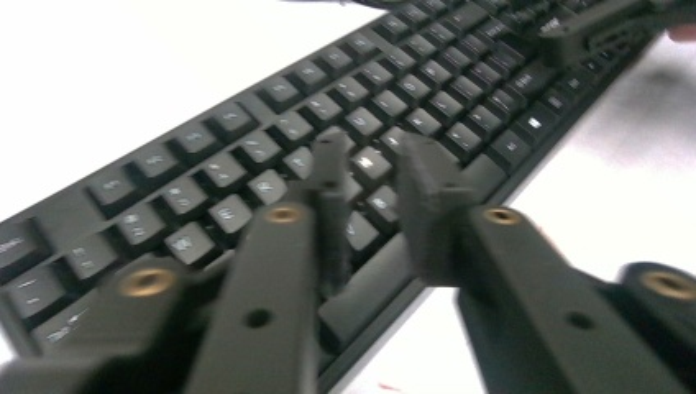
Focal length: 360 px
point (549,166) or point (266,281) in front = point (266,281)
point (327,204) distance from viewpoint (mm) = 86
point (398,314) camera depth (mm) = 137
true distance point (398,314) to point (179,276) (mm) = 94
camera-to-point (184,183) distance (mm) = 146
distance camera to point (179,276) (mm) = 63
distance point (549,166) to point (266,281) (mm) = 190
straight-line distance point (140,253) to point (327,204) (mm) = 89
